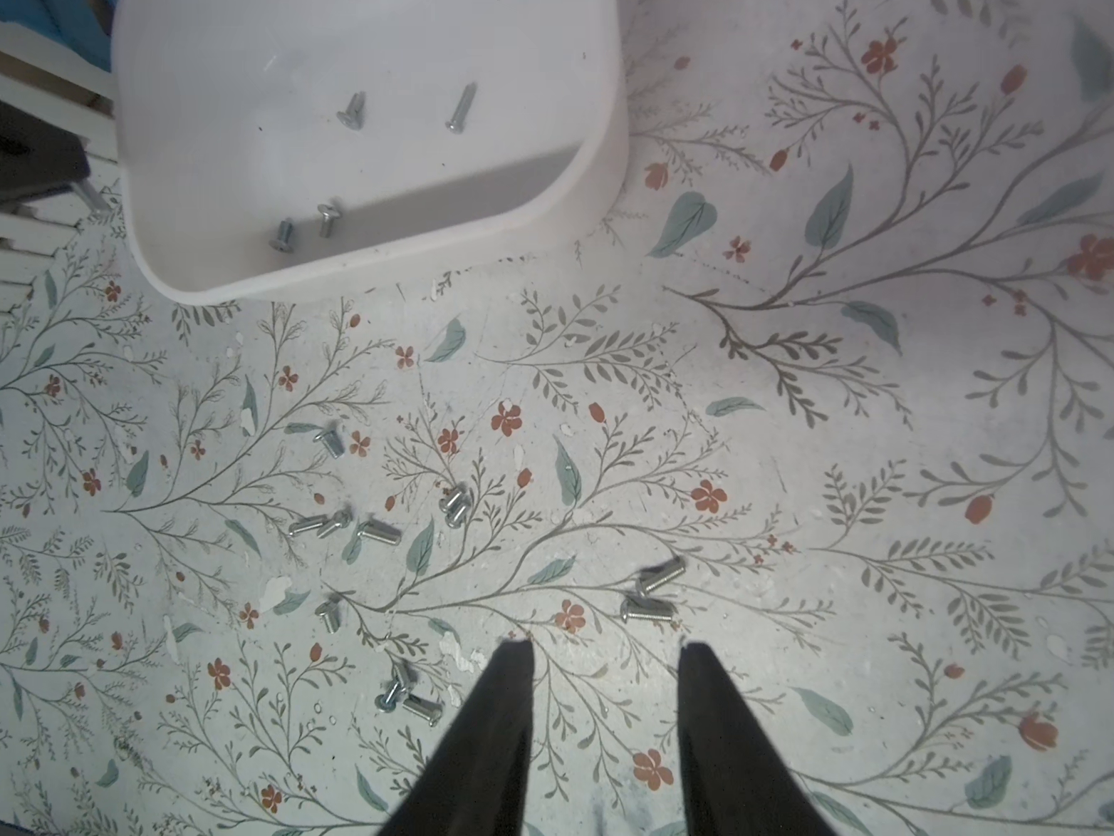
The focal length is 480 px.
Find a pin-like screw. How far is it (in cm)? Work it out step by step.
Pixel: (639, 609)
Opposite edges: (620, 608), (674, 609)
Apparent span = √((674 - 620)² + (609 - 608)²) = 54 px
Actual span ≈ 2.5 cm
Distance from the camera = focal length · actual span / apparent span = 480 · 2.5 / 54 = 22.2 cm
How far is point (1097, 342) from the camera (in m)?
0.17
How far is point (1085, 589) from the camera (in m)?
0.18
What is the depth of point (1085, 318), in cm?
17.5
